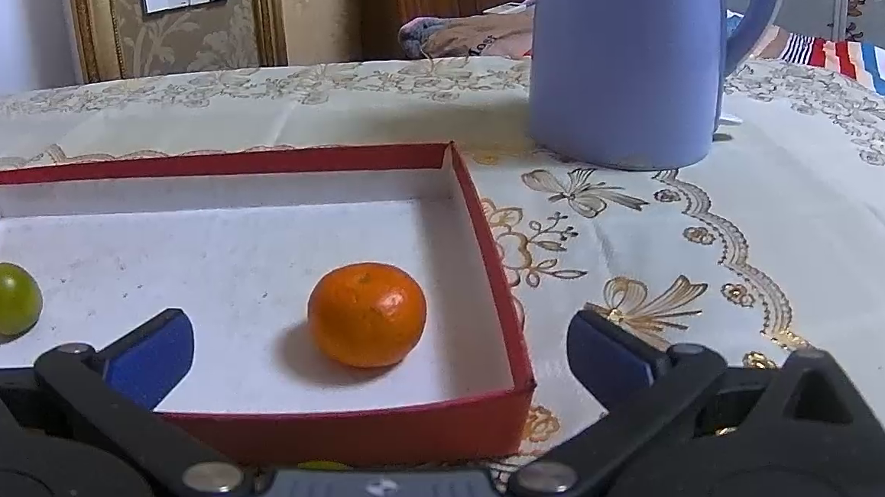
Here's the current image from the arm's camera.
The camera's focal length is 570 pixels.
To be horizontally centred in the photo, the green fruit at [8, 301] would need to move right.
In the frame, the orange mandarin relative to the green fruit at [8, 301] is on the right.
the depth move for the red-rimmed white tray at [371, 226] to reach the orange mandarin, relative to the camera, is closer
The vertical direction in the picture that takes the green fruit at [8, 301] to the red-rimmed white tray at [371, 226] is up.
If the green fruit at [8, 301] were picked up and set down at the red-rimmed white tray at [371, 226], it would have traveled across the image to the right.
The vertical direction in the picture that takes the orange mandarin to the red-rimmed white tray at [371, 226] is up.
